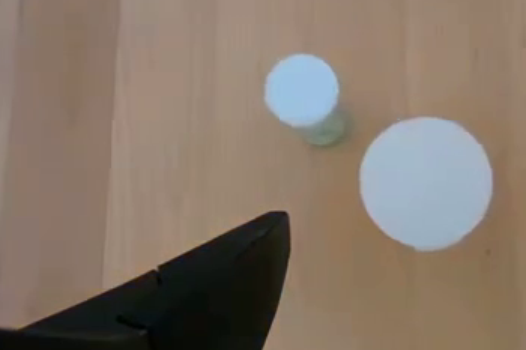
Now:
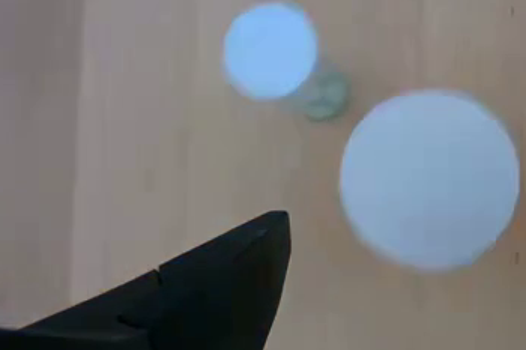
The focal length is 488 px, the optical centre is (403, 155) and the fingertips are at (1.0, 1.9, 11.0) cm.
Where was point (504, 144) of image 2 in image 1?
[481, 157]
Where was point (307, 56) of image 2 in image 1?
[332, 93]
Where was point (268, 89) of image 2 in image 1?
[302, 119]
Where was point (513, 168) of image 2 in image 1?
[487, 175]
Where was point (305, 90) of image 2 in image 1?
[329, 119]
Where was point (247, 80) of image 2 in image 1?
[285, 112]
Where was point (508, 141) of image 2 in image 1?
[484, 155]
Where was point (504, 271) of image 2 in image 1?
[478, 265]
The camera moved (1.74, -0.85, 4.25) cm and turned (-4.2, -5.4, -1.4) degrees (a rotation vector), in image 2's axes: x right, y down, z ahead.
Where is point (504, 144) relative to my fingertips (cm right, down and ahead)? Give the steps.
Match in image 1: (481, 157)
Lens distortion: small
Corrected for the turn = (481, 157) rotated by (4.2, 5.4, 1.4) degrees = (530, 123)
Shift in x = 530 - 504 = 26 px
Pixels from centre = 530 - 403 = 127 px
Depth = (focal length * move right - pixels from centre * move ahead) / shift = (488 * 1.74 - 127 * 4.25) / 26 = (849.12 - 539.75) / 26 = 309.37 / 26 = 11.9 cm
Right of the camera = (x - centre x) * depth / focal length = (504 - 403) * 11.9 / 488 = 2.5 cm
Down from the camera = (y - centre y) * depth / focal length = (144 - 155) * 11.9 / 488 = -0.3 cm
From the fingertips = (right, down, depth) - fingertips = (2.5, -0.3, 11.9) - (1.0, 1.9, 11.0) = (1.5, -2.2, 0.9) cm
Would the fingertips close on that exact spot? no
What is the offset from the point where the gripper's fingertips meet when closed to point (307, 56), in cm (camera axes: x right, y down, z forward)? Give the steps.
Match in image 1: (332, 93)
Lens distortion: small
Corrected for the turn = (332, 93) rotated by (4.2, 5.4, 1.4) degrees = (380, 56)
Shift in x = 380 - 307 = 73 px
Pixels from centre = 380 - 403 = -23 px
Depth = (focal length * move right - pixels from centre * move ahead) / shift = (488 * 1.74 - (-23) * 4.25) / 73 = (849.12 - (-97.75)) / 73 = 946.87 / 73 = 13.0 cm
Right of the camera = (x - centre x) * depth / focal length = (307 - 403) * 13.0 / 488 = -2.6 cm
Down from the camera = (y - centre y) * depth / focal length = (56 - 155) * 13.0 / 488 = -2.6 cm
From the fingertips = (right, down, depth) - fingertips = (-2.6, -2.6, 13.0) - (1.0, 1.9, 11.0) = (-3.6, -4.5, 2.0) cm
Would the fingertips close on that exact spot? no
